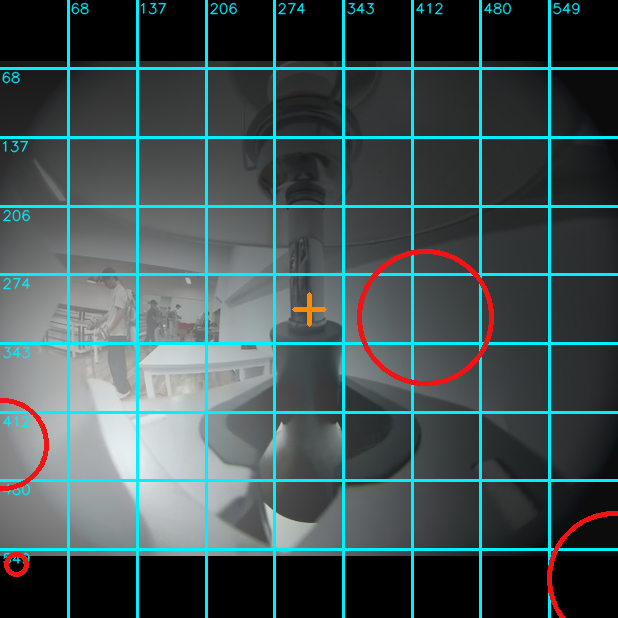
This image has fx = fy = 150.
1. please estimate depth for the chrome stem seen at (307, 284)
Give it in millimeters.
It's roughly 78 mm from the lens.
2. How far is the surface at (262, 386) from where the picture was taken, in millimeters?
Roughly 81 mm from the viewpoint.
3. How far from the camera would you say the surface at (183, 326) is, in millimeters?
I'd say 3946 mm.
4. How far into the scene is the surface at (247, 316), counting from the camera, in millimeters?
1826 mm or so.
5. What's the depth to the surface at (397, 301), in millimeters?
It's 464 mm away.
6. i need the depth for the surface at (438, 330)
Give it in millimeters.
I'd say 348 mm.
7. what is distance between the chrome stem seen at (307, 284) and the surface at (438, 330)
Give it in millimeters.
I get 472 mm.
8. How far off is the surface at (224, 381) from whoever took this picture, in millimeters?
2015 mm.
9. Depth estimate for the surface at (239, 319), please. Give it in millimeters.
Estimated at 2143 mm.
